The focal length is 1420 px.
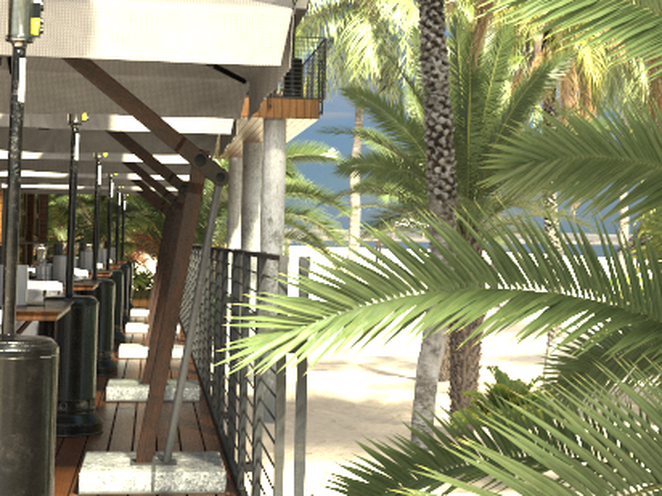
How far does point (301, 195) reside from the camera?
36936 mm

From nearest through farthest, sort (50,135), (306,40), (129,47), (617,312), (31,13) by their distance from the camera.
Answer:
(617,312)
(31,13)
(129,47)
(50,135)
(306,40)

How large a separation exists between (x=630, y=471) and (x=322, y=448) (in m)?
16.9

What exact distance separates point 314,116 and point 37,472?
18336mm

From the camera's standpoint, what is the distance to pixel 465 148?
67.1 feet

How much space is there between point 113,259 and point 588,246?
51.6 ft

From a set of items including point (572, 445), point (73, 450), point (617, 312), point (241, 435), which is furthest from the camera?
point (73, 450)

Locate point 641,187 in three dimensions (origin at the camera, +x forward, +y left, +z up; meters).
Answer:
(5.09, -1.12, 0.22)

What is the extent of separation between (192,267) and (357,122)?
38.0 meters

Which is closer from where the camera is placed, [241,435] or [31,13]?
[31,13]

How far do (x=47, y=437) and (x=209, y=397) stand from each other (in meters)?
4.91

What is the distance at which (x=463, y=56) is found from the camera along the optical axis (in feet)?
67.6

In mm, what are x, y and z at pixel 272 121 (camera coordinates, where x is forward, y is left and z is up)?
(22952, 936, 2045)

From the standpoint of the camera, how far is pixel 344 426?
2255cm

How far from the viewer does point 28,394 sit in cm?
444

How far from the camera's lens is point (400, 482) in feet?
15.9

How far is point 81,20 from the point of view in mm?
5022

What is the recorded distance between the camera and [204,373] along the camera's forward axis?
1035 cm

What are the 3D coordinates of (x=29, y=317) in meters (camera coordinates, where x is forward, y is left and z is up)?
(5.68, 1.16, -0.26)

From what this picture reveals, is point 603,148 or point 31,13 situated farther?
point 603,148

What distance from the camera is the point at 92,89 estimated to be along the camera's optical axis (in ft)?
24.2

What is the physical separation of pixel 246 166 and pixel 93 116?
1993 cm

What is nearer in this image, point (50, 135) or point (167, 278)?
point (167, 278)
